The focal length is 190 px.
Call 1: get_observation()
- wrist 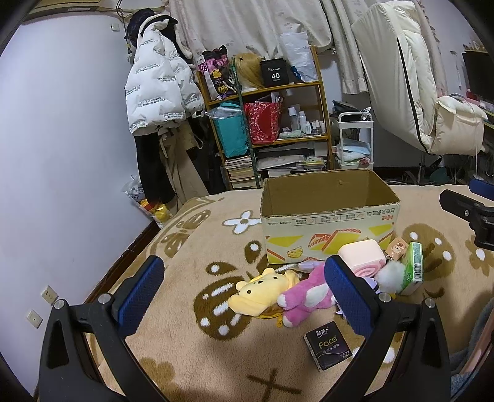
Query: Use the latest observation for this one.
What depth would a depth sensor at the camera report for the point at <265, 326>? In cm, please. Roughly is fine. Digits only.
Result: 24
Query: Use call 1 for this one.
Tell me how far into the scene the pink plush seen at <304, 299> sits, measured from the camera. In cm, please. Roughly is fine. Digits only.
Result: 22
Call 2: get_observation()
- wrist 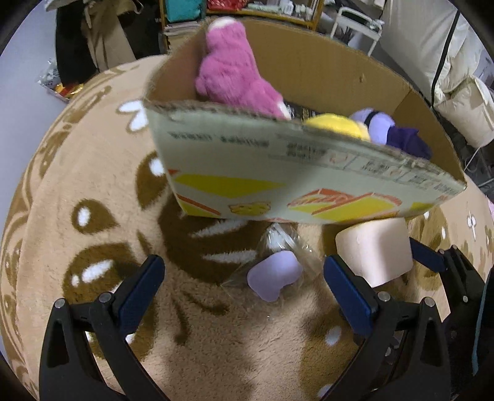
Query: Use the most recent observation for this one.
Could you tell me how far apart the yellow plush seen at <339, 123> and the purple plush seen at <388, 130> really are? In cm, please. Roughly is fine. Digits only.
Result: 7
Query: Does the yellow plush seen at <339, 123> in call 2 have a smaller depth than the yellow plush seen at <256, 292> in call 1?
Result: Yes
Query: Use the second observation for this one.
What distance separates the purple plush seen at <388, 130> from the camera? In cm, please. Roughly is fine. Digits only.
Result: 13
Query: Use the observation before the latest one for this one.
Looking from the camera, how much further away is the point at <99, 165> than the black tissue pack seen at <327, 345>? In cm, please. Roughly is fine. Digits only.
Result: 73
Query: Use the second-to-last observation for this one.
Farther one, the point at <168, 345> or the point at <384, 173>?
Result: point at <384, 173>
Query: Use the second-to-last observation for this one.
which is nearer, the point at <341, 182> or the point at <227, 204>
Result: point at <341, 182>
